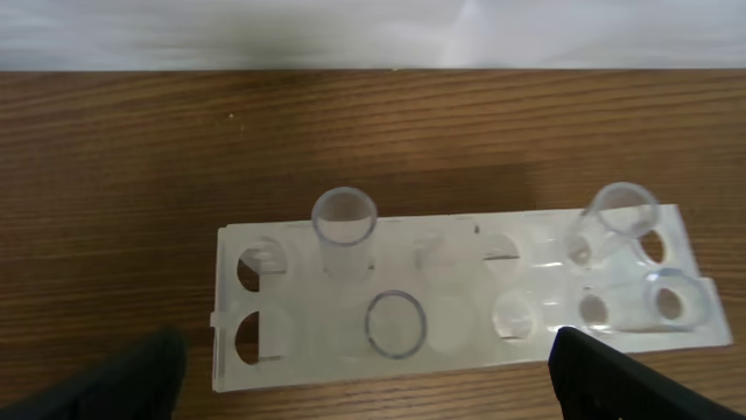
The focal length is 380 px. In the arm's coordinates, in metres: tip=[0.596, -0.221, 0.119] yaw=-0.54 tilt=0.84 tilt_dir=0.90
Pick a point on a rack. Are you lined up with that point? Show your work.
Rack: at (466, 291)
Where the gripper would land if it went straight down: (355, 351)
Offset right in the image ≈ 0.040 m
Offset up in the image ≈ 0.023 m
Image right, in the arm's axes = (cos(yaw), sin(yaw)) = (cos(-0.54), sin(-0.54)) = (0.858, -0.514)
Image up, in the arm's axes = (-sin(yaw), cos(yaw)) = (0.514, 0.858)
Move = offset right × image right + offset up × image up = 0.040 × (0.858, -0.514) + 0.023 × (0.514, 0.858) = (0.046, -0.001) m
Target = tip + move = (0.596, -0.221) + (0.046, -0.001) = (0.642, -0.222) m
Distance to move = √(0.046² + (-0.001)²) = 0.046 m
Lined up (within 0.02 m)? 0.046 ≥ 0.02, so no
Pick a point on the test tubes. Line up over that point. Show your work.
Test tubes: at (395, 323)
Where the gripper would land if it went straight down: (355, 351)
Offset right in the image ≈ 0.014 m
Offset up in the image ≈ 0.010 m
Image right, in the arm's axes = (cos(yaw), sin(yaw)) = (cos(-0.54), sin(-0.54)) = (0.858, -0.514)
Image up, in the arm's axes = (-sin(yaw), cos(yaw)) = (0.514, 0.858)
Move = offset right × image right + offset up × image up = 0.014 × (0.858, -0.514) + 0.010 × (0.514, 0.858) = (0.017, 0.001) m
Target = tip + move = (0.596, -0.221) + (0.017, 0.001) = (0.613, -0.220) m
Distance to move = √(0.017² + 0.001²) = 0.017 m
Lined up to begin with (within 0.02 m)? 0.017 < 0.02, so yes
